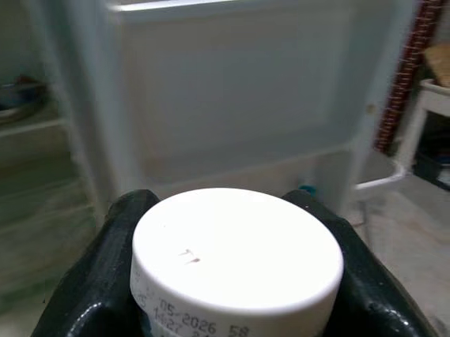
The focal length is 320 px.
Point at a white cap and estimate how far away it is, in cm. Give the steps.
Position in the image: (238, 270)
Edge pixels: (130, 283), (338, 283)
Span in pixels = 338 - 130 = 208 px
Real span: about 3.8 cm
Distance = focal length * real span / span in pixels = 320 * 3.8 / 208 = 5.8 cm
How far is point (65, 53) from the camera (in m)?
0.34
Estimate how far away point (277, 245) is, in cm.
6.1
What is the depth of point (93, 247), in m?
0.07
